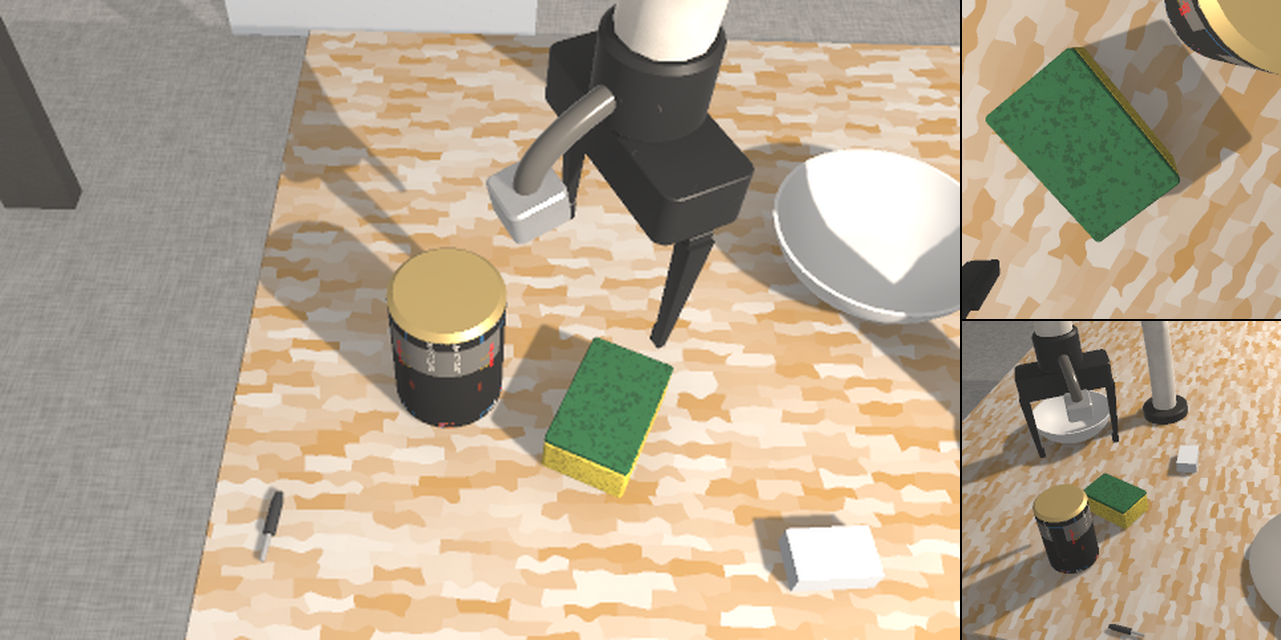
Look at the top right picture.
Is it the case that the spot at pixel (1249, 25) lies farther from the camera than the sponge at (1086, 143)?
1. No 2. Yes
1

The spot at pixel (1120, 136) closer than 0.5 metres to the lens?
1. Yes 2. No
1

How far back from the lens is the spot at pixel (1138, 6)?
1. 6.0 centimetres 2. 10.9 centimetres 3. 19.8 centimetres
3

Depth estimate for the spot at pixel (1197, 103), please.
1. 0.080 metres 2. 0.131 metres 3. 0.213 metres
3

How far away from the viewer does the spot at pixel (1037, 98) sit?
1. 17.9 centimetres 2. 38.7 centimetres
1

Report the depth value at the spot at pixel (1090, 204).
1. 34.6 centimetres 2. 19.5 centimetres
2

